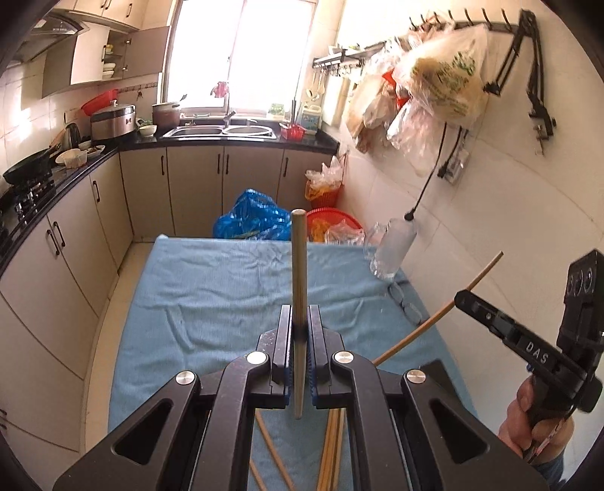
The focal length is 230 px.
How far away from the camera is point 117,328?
96.6cm

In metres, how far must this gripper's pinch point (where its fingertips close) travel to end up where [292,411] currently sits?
0.292

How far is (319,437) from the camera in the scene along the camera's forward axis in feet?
0.921

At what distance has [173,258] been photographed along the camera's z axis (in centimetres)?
51.5

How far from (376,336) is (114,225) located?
1553 millimetres

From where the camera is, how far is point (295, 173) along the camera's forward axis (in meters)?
1.443

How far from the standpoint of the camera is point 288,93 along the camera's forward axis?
5.226 feet

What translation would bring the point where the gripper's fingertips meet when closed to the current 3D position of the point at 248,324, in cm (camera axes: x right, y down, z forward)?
(-9.9, 10.6, 29.8)

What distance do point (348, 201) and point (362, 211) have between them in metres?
0.166

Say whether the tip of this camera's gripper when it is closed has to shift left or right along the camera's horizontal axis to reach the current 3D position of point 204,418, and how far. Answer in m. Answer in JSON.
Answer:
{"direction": "left", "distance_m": 0.033}

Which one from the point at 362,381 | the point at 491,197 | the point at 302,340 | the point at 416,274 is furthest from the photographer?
the point at 416,274

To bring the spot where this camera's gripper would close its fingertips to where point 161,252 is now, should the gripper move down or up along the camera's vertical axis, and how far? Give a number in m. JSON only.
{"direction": "up", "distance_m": 0.032}

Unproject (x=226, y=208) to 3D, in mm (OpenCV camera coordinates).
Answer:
(-499, -293, 1494)

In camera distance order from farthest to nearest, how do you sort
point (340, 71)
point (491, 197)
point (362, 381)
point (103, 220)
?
point (340, 71)
point (103, 220)
point (491, 197)
point (362, 381)

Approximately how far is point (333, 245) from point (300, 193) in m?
0.938

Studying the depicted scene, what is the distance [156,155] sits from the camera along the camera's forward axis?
44.88 inches

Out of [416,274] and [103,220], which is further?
[103,220]

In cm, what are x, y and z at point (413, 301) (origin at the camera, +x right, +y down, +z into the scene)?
(30.5, 13.3, 56.2)

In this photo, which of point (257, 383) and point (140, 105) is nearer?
point (257, 383)

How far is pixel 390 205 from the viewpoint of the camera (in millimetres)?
898

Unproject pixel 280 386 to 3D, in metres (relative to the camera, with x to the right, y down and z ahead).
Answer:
(-0.007, 0.045, 0.069)

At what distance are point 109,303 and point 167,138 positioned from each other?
1093mm

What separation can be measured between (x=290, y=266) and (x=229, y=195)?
105.0 centimetres

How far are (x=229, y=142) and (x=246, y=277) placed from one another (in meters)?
1.043

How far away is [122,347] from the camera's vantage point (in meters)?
0.308

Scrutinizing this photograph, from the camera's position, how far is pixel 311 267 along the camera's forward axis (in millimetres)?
595

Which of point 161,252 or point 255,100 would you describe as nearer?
point 161,252
